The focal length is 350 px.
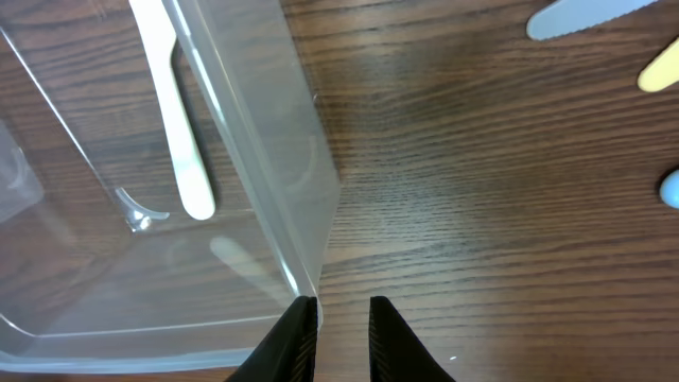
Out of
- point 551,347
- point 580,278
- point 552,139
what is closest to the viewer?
point 552,139

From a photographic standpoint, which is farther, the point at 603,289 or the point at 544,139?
the point at 603,289

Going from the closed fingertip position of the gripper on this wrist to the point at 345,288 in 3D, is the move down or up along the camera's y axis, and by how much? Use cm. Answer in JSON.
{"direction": "down", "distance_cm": 3.1}

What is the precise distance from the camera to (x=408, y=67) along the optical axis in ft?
0.53

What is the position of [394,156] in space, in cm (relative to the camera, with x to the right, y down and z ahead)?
(3.1, -1.8, 18.3)

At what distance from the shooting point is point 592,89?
15.0 centimetres

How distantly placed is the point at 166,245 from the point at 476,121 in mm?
209

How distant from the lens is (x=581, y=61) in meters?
0.15

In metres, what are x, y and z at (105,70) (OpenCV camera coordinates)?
(-0.131, -0.068, 0.194)

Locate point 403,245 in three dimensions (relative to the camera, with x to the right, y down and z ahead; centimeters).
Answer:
(4.0, 3.4, 20.7)

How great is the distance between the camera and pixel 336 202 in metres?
0.20

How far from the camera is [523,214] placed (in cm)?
18.2

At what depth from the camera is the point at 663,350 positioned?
0.20 m

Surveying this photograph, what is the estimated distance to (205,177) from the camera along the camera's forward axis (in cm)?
20.3

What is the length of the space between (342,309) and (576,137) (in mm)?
173

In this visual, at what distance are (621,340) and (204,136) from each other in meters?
0.28

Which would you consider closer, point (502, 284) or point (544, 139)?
point (544, 139)

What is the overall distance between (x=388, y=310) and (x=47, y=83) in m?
0.24

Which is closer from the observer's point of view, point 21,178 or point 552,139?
point 552,139

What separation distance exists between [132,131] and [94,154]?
1.50 inches

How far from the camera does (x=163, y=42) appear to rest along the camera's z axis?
17.3 cm

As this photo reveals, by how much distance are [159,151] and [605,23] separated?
0.23 metres

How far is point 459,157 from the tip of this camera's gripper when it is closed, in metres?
0.12

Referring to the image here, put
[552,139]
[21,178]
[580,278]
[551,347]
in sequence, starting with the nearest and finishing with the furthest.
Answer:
[552,139]
[580,278]
[551,347]
[21,178]

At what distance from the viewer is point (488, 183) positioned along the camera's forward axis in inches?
7.02

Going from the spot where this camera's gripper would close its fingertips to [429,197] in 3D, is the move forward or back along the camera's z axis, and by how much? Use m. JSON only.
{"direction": "forward", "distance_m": 0.094}

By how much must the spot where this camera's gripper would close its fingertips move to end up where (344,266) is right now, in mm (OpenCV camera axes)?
(5, 15, 128)
